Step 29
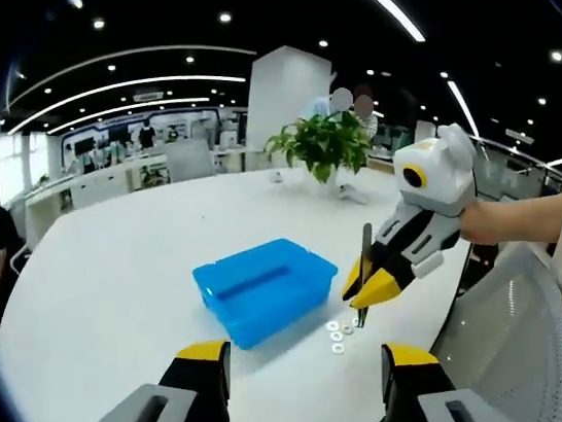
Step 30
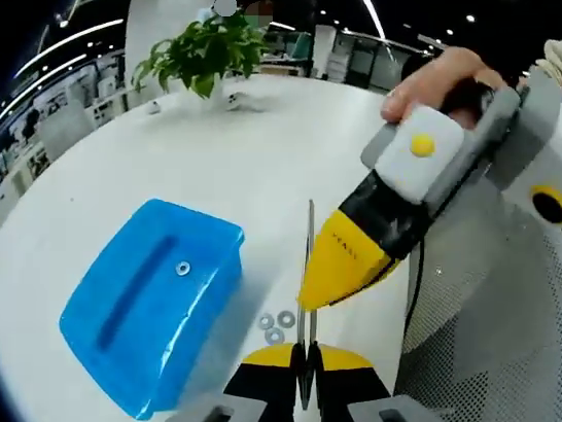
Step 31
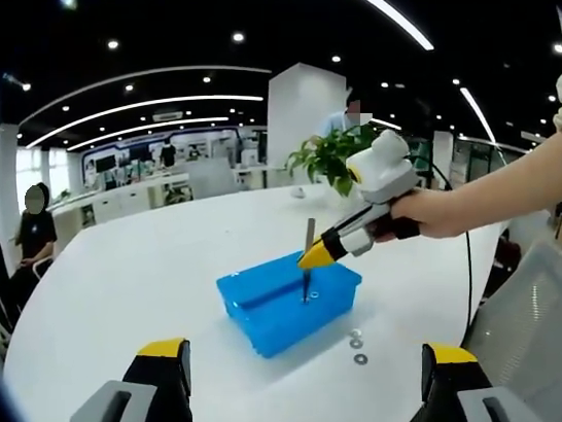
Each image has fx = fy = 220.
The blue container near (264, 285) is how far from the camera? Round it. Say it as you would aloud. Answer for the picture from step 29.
thirteen inches
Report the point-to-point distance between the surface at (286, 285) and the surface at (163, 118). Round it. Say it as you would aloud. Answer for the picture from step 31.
two hundred twenty-six inches
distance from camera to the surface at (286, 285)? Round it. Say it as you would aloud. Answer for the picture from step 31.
thirteen inches
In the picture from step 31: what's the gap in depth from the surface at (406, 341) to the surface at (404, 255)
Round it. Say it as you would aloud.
nine inches
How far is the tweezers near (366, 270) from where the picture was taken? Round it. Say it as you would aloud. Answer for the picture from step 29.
eight inches
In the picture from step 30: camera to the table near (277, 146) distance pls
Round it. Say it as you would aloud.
sixteen inches
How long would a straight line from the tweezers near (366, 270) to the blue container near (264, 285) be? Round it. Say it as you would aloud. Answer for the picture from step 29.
seven inches
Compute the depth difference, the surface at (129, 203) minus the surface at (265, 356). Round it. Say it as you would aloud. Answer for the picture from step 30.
eight inches
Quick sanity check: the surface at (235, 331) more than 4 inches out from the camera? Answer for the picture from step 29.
yes
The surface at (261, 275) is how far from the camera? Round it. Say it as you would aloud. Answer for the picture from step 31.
twelve inches
